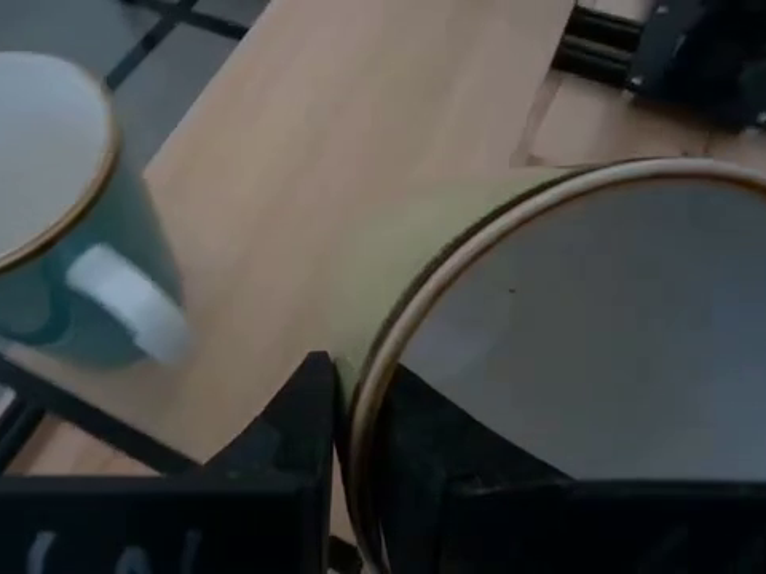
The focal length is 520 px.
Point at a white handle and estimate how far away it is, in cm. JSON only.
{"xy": [107, 279], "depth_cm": 16.3}
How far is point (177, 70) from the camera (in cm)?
152.4
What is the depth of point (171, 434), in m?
0.237
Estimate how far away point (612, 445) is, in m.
0.136
